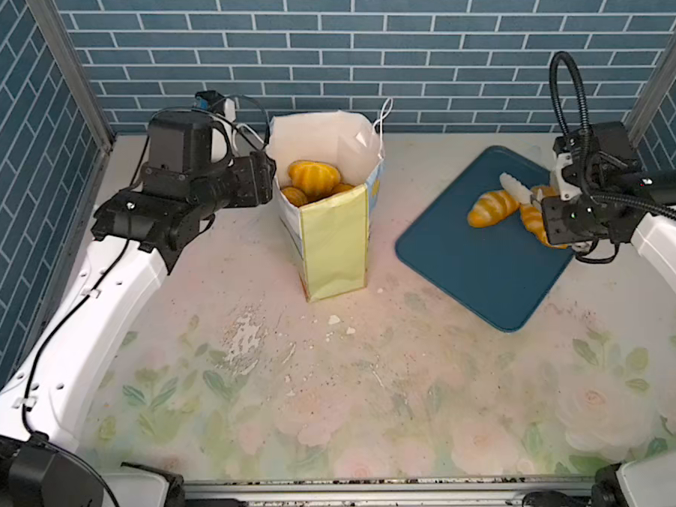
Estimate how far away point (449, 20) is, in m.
1.060
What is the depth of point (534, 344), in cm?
93.2
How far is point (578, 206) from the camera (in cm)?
68.9
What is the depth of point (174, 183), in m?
0.573
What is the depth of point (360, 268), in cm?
95.0
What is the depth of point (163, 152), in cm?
56.8
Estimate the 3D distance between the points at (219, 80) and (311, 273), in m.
0.507
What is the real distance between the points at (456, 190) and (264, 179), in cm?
54.8
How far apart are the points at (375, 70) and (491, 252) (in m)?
0.436
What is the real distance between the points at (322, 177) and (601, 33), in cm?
61.6
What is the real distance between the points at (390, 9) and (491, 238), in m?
0.478
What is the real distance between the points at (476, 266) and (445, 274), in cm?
6.3
